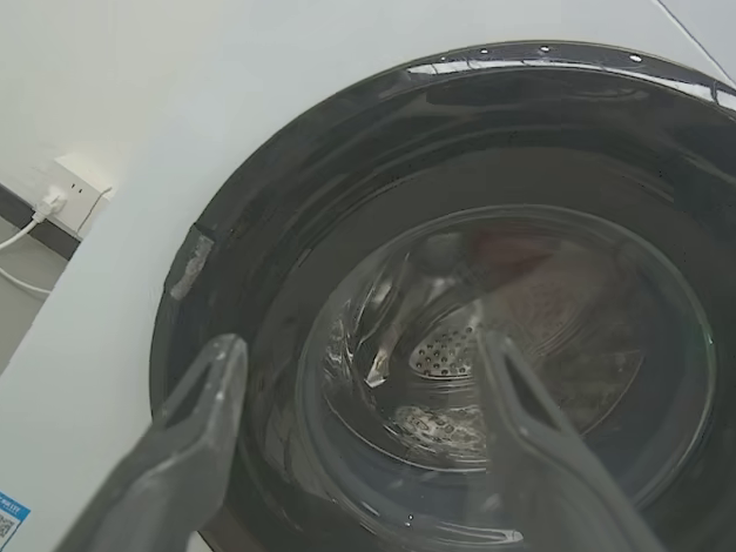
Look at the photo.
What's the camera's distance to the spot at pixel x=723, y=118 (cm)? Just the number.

32.7

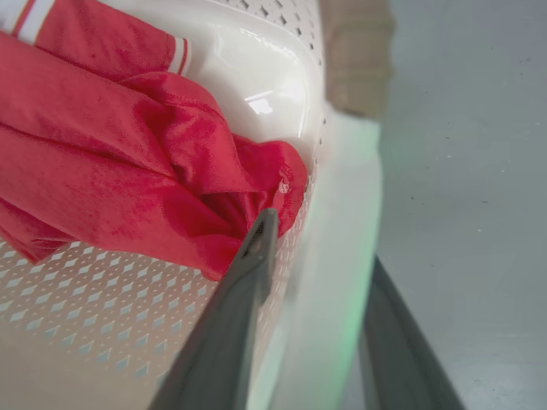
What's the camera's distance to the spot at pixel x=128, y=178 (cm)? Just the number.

18.9

